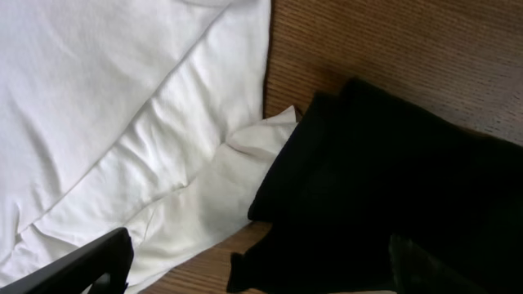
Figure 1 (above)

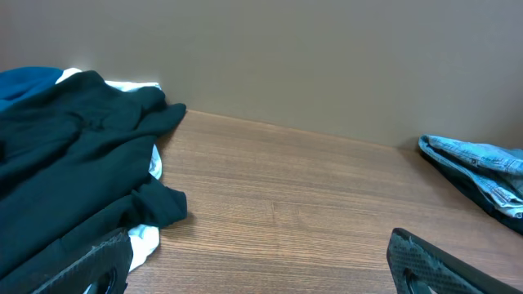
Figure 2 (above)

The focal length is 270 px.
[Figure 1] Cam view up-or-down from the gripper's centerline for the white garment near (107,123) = Up
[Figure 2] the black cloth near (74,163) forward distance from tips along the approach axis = 7.6 inches
